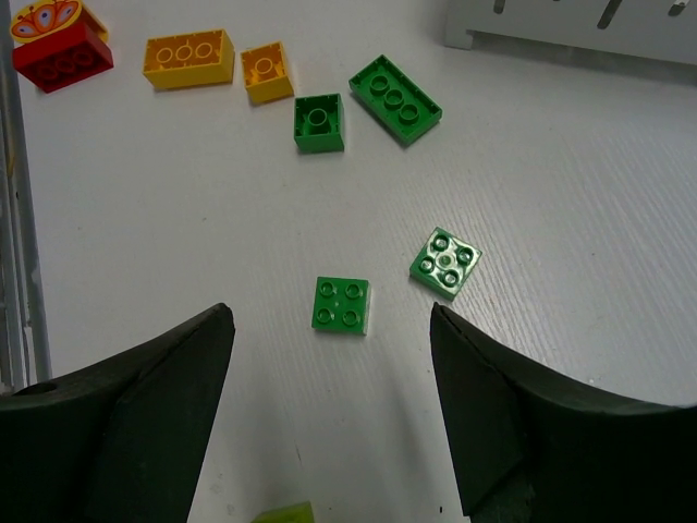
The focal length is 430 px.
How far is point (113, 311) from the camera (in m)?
0.301
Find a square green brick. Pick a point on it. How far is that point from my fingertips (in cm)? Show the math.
Where the fingertips would meet: pixel (330, 315), depth: about 14.9 cm
Square green brick: pixel (342, 305), depth: about 25.7 cm
Forward = object depth - fingertip depth = 25.7 - 14.9 = 10.8 cm
Right of the fingertips: about 0.2 cm
Down from the fingertips: about 0.6 cm
Distance = sqrt(forward^2 + right^2 + down^2) = sqrt(10.8^2 + 0.2^2 + 0.6^2) = 10.8 cm
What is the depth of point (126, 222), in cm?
31.7
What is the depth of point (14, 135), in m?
0.373
